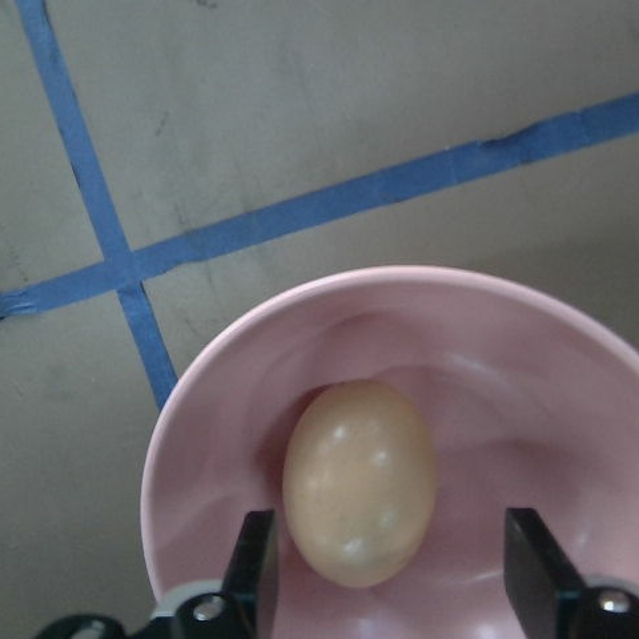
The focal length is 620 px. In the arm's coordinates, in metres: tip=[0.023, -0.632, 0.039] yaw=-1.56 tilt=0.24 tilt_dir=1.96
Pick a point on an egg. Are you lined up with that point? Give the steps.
Egg: pixel (358, 465)
Spot straight below the gripper: (388, 539)
Gap right in the picture ≈ -0.009 m
Gap up in the picture ≈ 0.019 m
Picture right, in the arm's axes = (cos(yaw), sin(yaw)) = (cos(-1.56), sin(-1.56)) = (0.011, -1.000)
Picture up, in the arm's axes = (-sin(yaw), cos(yaw)) = (1.000, 0.011)
Move = gap right * picture right + gap up * picture up = -0.009 * (0.011, -1.000) + 0.019 * (1.000, 0.011) = (0.019, 0.009) m
New position = tip + move = (0.023, -0.632) + (0.019, 0.009) = (0.042, -0.623) m
Distance to move = sqrt(0.019^2 + 0.009^2) = 0.021 m
Lined up (within 0.02 m)? 0.021 >= 0.02, so no
